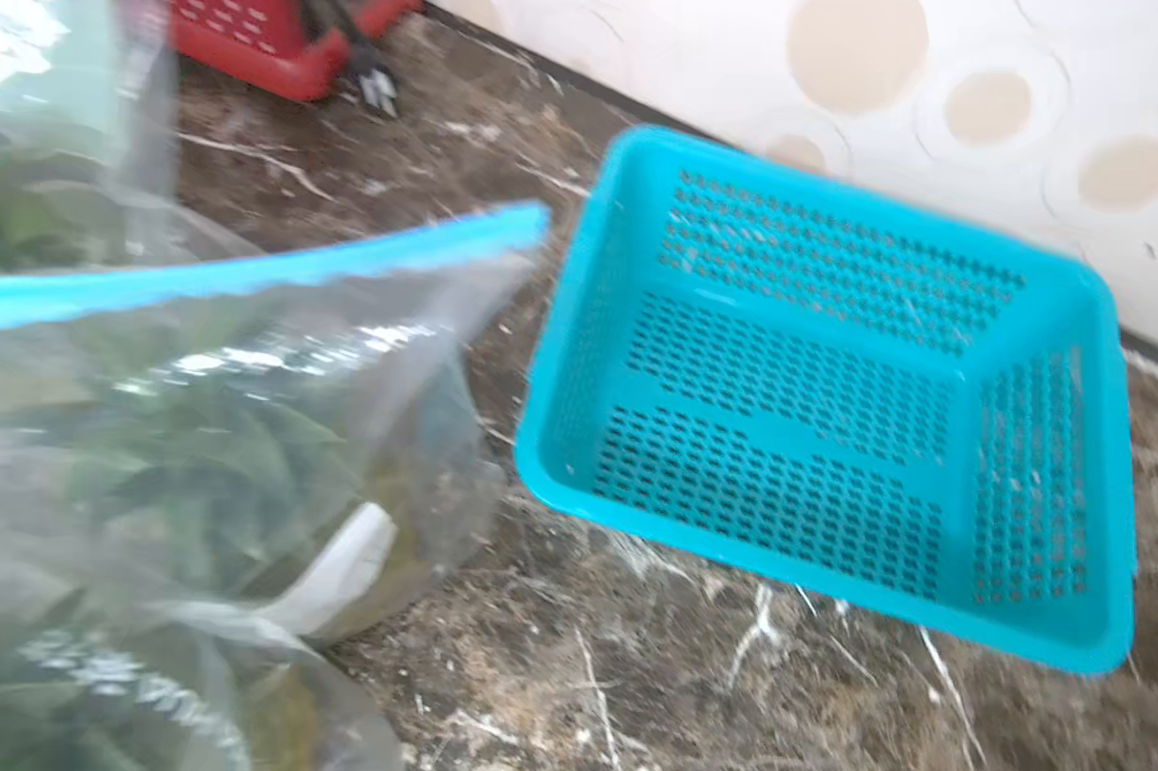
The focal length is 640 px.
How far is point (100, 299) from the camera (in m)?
0.154
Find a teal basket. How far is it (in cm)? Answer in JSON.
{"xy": [828, 395], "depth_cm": 50.3}
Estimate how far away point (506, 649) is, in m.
0.415
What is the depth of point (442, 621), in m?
0.416
